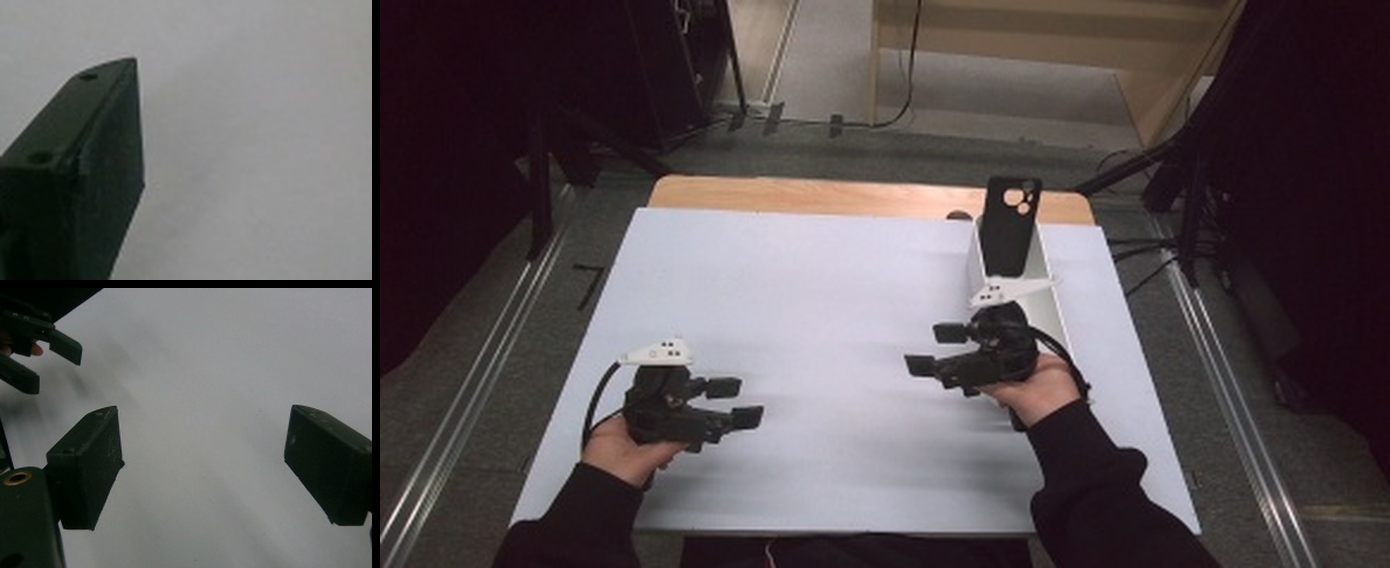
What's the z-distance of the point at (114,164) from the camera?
Roughly 9.2 cm.
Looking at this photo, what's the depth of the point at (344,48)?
Roughly 21.0 cm.
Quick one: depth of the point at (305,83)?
Roughly 19.7 cm.
